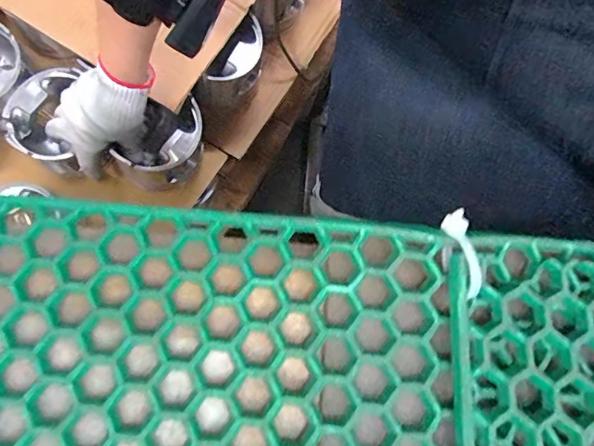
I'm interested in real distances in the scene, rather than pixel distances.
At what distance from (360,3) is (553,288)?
0.32m

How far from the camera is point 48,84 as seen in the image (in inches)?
19.75

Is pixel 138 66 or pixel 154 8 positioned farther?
pixel 138 66

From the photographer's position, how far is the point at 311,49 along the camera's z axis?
25.42 inches

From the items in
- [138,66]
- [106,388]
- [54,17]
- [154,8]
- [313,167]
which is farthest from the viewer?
[313,167]

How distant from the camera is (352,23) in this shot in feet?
1.29

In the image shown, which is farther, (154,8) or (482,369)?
(154,8)

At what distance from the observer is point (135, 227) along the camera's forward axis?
128 millimetres

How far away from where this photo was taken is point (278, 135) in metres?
0.74

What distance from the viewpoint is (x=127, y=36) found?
1.264 feet

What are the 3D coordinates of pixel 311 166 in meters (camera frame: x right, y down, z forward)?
(0.023, -0.107, 0.842)

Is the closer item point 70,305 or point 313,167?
point 70,305

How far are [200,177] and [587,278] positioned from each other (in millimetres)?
497

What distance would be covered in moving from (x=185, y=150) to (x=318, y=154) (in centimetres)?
37.3

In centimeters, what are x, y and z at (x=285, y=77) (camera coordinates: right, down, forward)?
(-1.8, -20.9, 63.0)

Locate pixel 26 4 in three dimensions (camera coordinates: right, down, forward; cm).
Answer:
(-32.4, -26.1, 49.1)

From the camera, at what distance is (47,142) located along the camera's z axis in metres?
0.53

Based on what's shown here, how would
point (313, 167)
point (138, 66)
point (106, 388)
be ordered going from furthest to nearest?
1. point (313, 167)
2. point (138, 66)
3. point (106, 388)

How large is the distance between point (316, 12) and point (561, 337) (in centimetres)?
62.9

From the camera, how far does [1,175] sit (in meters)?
0.55

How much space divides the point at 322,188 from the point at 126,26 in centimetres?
22.8

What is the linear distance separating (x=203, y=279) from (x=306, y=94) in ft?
2.18

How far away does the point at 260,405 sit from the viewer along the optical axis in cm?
12.8
